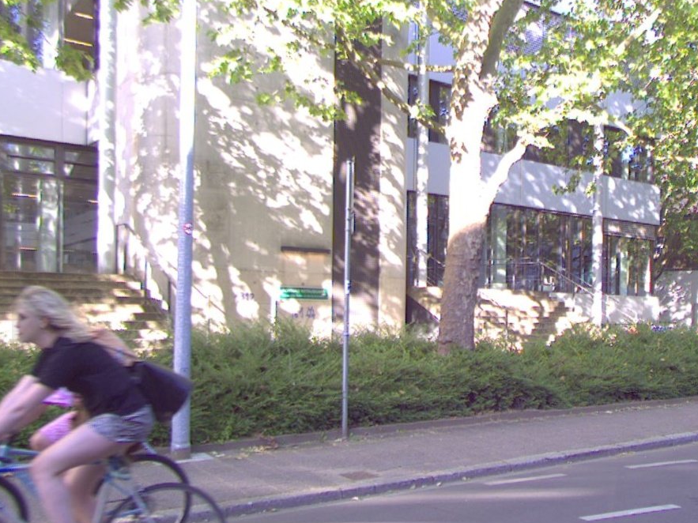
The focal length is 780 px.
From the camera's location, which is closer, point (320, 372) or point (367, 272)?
point (320, 372)

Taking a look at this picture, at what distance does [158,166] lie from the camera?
17.4 metres

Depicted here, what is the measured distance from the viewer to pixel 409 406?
10.2 m

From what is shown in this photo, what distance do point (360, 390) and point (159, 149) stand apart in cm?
948

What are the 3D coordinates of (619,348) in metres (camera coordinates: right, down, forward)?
(4.85, 1.49, 13.57)

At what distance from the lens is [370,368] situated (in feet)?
34.3

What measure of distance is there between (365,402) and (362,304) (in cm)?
956

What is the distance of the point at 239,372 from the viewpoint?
9.47 meters

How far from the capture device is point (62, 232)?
21.5 m

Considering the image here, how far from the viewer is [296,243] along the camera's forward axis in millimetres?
18310

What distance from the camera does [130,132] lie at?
1788 cm

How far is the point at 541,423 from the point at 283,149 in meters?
9.94

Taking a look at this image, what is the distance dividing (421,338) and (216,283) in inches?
245

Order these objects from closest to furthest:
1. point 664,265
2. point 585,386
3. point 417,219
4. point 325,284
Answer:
point 585,386 < point 325,284 < point 417,219 < point 664,265

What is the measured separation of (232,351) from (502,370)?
373 cm

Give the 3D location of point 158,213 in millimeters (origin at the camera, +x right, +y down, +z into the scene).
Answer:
(-3941, -949, 17286)

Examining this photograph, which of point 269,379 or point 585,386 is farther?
point 585,386

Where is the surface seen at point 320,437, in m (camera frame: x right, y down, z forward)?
(-0.32, 1.98, 9.20)

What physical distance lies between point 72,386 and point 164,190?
1384 centimetres

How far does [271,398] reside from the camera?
9.26 meters

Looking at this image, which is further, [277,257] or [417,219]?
[417,219]

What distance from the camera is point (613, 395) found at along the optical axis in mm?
12241

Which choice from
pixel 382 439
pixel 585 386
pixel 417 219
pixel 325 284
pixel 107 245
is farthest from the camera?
pixel 417 219
